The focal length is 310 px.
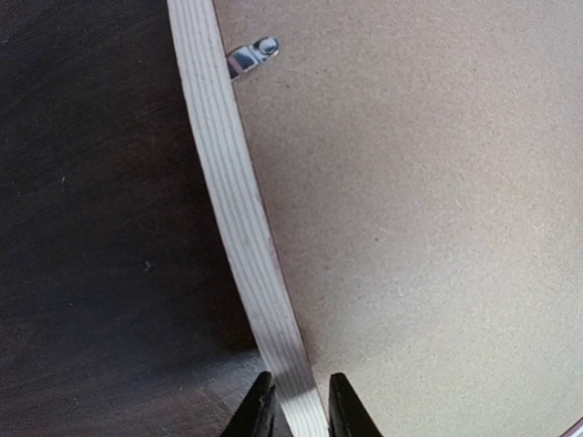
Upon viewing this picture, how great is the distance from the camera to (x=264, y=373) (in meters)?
0.09

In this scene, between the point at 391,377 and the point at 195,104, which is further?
the point at 391,377

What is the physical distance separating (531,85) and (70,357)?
24.0 centimetres

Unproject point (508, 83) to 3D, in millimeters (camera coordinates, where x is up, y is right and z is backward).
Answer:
(59, 86, -96)

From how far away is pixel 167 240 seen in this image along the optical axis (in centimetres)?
10.4

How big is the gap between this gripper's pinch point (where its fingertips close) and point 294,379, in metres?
0.004

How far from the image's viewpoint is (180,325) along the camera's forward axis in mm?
110

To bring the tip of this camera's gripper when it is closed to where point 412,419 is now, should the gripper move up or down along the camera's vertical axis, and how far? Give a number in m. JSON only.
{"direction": "down", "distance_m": 0.036}

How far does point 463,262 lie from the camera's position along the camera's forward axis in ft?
0.34

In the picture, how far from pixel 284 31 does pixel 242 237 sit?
2.70 inches

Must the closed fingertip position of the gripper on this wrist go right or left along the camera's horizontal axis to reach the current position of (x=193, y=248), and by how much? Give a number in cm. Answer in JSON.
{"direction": "left", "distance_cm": 3.9}

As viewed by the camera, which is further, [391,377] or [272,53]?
[391,377]

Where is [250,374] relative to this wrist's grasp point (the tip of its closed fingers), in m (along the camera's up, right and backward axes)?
(-0.008, -0.021, -0.023)

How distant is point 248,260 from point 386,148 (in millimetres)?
57

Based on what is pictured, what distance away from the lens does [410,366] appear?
11.0cm

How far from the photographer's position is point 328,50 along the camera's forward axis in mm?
89

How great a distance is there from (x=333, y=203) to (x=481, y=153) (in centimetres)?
6.1

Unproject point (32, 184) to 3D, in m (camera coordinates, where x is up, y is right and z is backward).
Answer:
(0.018, -0.111, -0.093)

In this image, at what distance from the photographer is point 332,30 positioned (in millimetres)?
89

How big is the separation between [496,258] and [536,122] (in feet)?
0.20

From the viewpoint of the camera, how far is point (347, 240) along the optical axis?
9.9 cm

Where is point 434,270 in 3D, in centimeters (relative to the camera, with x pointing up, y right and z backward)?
(-1.6, 4.9, -10.3)

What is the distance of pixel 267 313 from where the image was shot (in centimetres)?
9.0

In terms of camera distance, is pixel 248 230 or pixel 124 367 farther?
pixel 124 367

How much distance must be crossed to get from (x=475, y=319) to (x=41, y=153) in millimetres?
191
